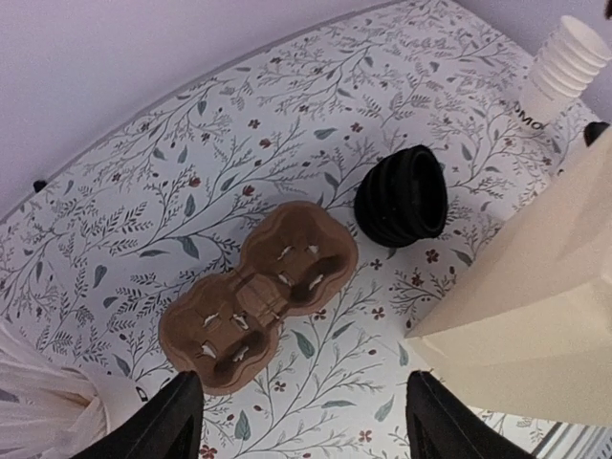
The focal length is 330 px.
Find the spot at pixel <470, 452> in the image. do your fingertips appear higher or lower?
Higher.
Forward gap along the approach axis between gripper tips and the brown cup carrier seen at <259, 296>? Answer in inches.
7.0 in.
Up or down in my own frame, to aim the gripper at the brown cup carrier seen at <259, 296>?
Down.
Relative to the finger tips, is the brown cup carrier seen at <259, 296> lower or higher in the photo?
Higher.
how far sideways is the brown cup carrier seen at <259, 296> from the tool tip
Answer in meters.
Left: 0.042 m.
